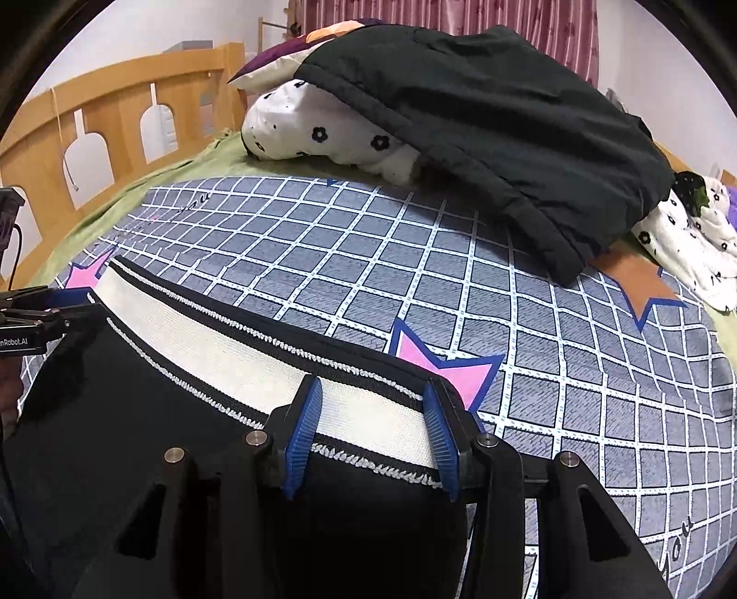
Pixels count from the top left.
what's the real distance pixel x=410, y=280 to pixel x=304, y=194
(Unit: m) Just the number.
0.203

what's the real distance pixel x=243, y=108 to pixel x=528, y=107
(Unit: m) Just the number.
1.011

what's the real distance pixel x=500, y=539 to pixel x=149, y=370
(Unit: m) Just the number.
0.163

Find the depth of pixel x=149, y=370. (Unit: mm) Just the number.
114

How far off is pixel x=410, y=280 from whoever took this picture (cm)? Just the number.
23.9

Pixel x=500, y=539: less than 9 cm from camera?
Yes

